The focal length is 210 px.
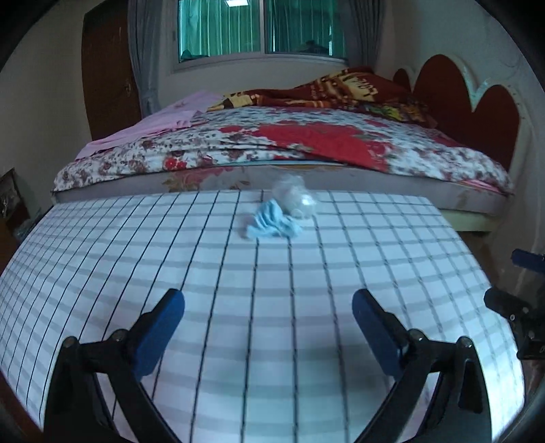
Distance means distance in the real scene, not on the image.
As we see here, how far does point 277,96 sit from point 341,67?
0.824 metres

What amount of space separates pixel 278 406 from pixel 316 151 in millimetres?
451

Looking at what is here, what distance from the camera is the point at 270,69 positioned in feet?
4.503

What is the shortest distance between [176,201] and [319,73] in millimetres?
1745

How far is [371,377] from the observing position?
0.146 metres

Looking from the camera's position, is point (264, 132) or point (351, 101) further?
point (351, 101)

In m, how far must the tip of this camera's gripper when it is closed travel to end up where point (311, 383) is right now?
0.113

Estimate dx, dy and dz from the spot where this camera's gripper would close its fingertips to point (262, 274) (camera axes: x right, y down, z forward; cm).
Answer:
(-0.4, 1.7, 12.7)

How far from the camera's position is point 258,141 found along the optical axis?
42.8 centimetres

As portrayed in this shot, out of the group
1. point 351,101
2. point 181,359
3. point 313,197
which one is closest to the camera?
point 181,359

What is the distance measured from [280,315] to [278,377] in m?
0.069

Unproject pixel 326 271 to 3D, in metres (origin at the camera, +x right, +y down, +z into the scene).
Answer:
(0.077, 0.049, 0.255)

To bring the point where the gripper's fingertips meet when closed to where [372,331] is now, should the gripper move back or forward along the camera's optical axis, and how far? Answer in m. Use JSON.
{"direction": "back", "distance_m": 0.048}

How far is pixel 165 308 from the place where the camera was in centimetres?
8.9

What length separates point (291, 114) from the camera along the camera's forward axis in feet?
2.426

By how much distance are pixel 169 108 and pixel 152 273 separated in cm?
139.6

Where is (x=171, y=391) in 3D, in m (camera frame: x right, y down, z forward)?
(-0.090, 0.152, 0.141)

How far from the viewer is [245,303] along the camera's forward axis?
22.5 centimetres

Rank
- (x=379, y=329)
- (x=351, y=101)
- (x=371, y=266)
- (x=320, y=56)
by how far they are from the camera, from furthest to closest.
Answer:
(x=320, y=56) → (x=351, y=101) → (x=371, y=266) → (x=379, y=329)

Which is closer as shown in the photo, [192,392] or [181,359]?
[192,392]

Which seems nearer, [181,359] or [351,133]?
[181,359]

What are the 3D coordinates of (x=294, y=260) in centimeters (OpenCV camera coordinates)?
(3.7, 3.7, 27.3)

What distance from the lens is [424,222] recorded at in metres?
0.317

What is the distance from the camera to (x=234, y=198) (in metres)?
0.397

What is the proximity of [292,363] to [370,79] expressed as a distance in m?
1.510

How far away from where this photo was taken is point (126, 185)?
0.466 metres

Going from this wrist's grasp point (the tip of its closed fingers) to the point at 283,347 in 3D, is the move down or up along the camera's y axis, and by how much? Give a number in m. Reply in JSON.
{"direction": "down", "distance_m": 0.079}
